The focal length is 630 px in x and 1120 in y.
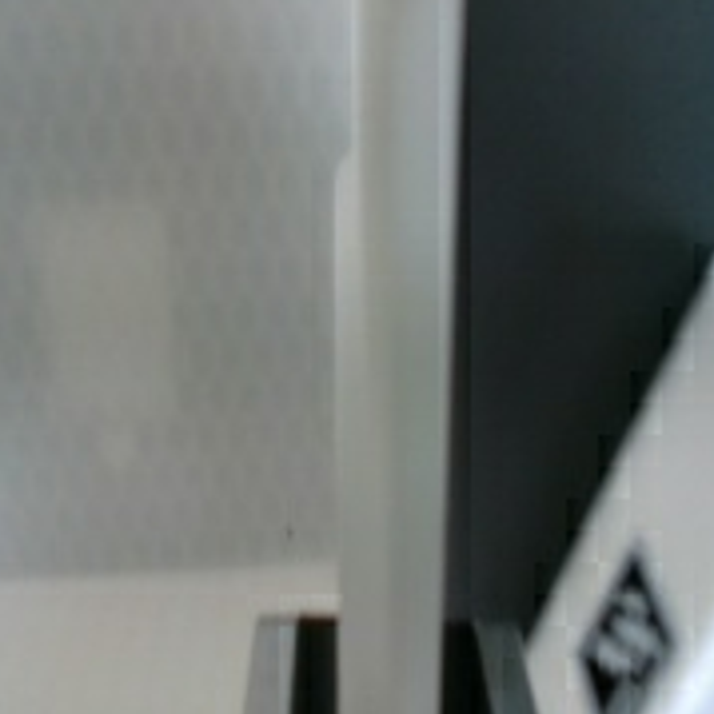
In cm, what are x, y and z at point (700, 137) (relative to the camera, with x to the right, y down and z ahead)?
(7.6, -2.8, 14.1)

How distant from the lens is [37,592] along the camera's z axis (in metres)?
0.146

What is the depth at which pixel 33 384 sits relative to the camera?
0.135 metres

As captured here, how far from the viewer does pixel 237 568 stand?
0.485ft

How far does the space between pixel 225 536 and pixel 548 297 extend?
0.082m

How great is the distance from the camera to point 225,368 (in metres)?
0.136

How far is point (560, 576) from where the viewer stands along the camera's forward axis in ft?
0.558

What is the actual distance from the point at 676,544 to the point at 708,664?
0.017 metres

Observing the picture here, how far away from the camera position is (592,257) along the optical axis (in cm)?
14.8

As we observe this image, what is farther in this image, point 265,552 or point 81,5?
point 265,552

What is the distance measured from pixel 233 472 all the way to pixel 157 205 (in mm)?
37

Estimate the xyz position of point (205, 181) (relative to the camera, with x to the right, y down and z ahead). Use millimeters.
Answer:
(-30, -20, 126)

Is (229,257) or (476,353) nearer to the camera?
(229,257)

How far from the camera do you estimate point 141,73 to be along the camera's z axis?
120 millimetres

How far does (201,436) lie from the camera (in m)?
0.139

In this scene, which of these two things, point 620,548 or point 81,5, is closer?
point 81,5

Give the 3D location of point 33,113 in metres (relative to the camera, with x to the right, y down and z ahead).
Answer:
(-0.063, -0.027, 0.122)

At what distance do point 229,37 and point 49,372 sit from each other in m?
0.057

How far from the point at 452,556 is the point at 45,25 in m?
0.118

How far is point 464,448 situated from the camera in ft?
0.526
